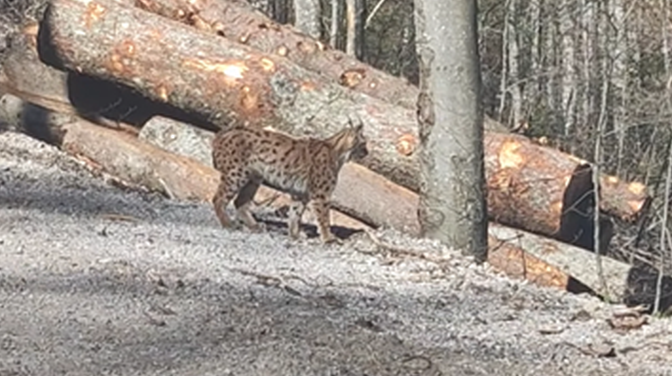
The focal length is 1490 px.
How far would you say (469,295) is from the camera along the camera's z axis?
1076 cm

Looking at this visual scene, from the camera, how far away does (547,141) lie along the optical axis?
15.0 meters

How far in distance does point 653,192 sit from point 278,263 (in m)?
3.75

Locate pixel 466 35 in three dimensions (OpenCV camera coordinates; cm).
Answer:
(100, -118, 1160)

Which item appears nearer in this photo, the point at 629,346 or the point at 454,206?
the point at 629,346

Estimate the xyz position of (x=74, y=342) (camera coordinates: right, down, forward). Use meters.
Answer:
(-1.50, 0.89, 8.56)

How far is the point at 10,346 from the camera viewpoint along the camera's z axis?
834 cm

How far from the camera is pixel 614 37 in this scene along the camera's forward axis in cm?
1841

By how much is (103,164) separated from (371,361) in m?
5.92

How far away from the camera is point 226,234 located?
39.1ft

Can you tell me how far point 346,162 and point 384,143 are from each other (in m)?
0.56

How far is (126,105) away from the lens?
15099 millimetres

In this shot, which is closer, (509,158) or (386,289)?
(386,289)

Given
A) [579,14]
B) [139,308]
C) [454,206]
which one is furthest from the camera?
[579,14]

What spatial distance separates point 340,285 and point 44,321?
99.4 inches

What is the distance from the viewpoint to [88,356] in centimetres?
840

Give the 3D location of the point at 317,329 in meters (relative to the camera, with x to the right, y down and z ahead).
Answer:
(-0.11, 0.88, 9.28)

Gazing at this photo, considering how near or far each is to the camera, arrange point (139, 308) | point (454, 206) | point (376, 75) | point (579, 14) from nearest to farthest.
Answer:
point (139, 308)
point (454, 206)
point (376, 75)
point (579, 14)

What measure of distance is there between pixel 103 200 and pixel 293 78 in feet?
7.61

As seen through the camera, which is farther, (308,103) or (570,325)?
(308,103)

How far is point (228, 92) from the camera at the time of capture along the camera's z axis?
1371 cm

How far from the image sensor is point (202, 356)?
28.2 ft

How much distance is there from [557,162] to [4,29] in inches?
430
